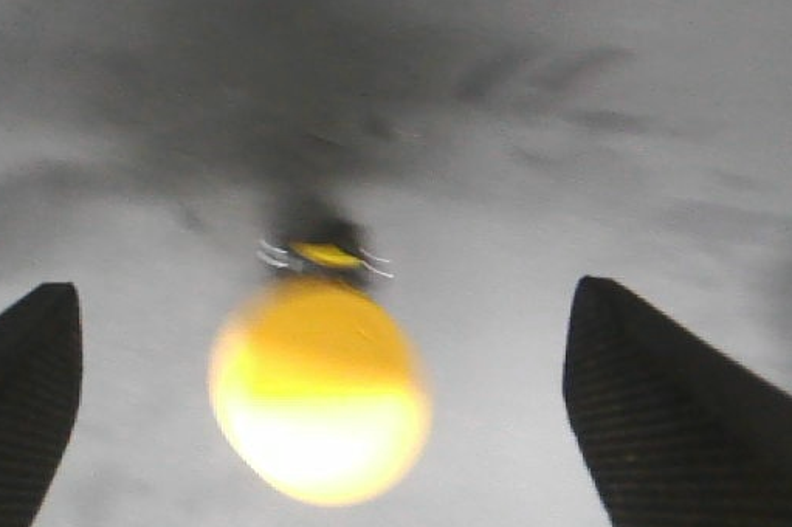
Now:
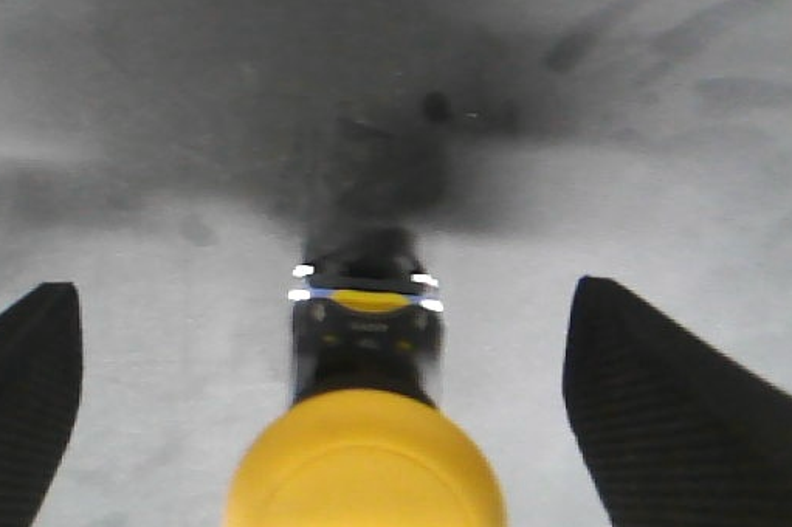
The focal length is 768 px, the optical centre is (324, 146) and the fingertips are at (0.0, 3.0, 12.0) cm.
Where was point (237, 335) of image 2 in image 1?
[221, 307]
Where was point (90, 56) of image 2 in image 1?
[114, 75]
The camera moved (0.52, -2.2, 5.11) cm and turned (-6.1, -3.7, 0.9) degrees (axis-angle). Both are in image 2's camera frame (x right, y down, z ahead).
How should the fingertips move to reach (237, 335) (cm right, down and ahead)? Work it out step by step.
Match in image 1: (221, 307)
Lens distortion: small
Corrected for the turn = (221, 307) rotated by (6.1, 3.7, -0.9) degrees = (274, 224)
Parallax in y = 224 - 335 = -111 px
Pixels from centre = 224 - 146 = 78 px
Depth = (focal length * move down - pixels from centre * move ahead) / parallax = (768 * (-2.2) - 78 * 5.11) / (-111) = (-1689.6 - 398.58) / (-111) = -2088.18 / (-111) = 18.8 cm
Right of the camera = (x - centre x) * depth / focal length = (237 - 324) * 18.8 / 768 = -2.1 cm
Down from the camera = (y - centre y) * depth / focal length = (335 - 146) * 18.8 / 768 = 4.6 cm
From the fingertips = (right, down, depth) - fingertips = (-2.1, 4.6, 18.8) - (0.0, 3.0, 12.0) = (-2.1, 1.6, 6.8) cm
Between the fingers? no
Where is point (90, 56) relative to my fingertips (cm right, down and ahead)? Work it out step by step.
Match in image 1: (114, 75)
Lens distortion: small
Corrected for the turn = (114, 75) rotated by (6.1, 3.7, -0.9) degrees = (162, -4)
Parallax in x = 162 - 90 = 72 px
Pixels from centre = 162 - 324 = -162 px
Depth = (focal length * move right - pixels from centre * move ahead) / parallax = (768 * 0.52 - (-162) * 5.11) / 72 = (399.36 - (-827.82)) / 72 = 1227.18 / 72 = 17.0 cm
Right of the camera = (x - centre x) * depth / focal length = (90 - 324) * 17.0 / 768 = -5.2 cm
Down from the camera = (y - centre y) * depth / focal length = (56 - 146) * 17.0 / 768 = -2.0 cm
From the fingertips = (right, down, depth) - fingertips = (-5.2, -2.0, 17.0) - (0.0, 3.0, 12.0) = (-5.2, -5.0, 5.0) cm
Between the fingers? no
